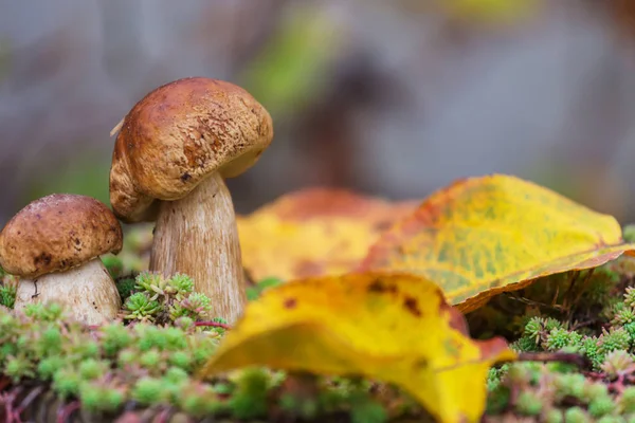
Side to side, the width of the mushroom stem at pixel (x=203, y=245) is about 0.036 m.
The span of the tall mushroom at pixel (x=191, y=179) from edge to edge is 0.054 m.
Measured end to end, the orange-yellow leaf at pixel (x=496, y=238) is approximately 0.100 m.
The scene depth at the tall mushroom at pixel (x=191, y=179) is 0.381 m.
